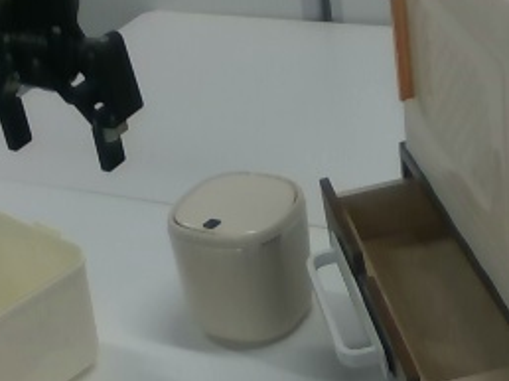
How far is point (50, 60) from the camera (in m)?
0.840
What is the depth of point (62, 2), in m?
0.814
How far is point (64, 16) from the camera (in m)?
0.819
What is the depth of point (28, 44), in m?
0.843
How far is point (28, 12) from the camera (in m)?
0.803
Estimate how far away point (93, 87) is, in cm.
85.3
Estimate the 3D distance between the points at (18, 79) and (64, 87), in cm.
5.0
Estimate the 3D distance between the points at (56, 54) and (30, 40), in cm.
2.3
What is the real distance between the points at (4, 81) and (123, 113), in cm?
10.0
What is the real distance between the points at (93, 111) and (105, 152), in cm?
3.6
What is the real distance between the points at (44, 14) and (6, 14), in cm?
2.5
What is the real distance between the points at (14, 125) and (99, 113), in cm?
10.2
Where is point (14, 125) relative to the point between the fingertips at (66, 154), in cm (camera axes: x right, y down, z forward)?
-4.1, -2.3, 0.8
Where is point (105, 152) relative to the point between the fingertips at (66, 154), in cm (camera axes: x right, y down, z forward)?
3.6, 0.3, -3.9
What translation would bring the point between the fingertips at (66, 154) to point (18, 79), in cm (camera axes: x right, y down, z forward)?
-2.8, -5.0, -3.8
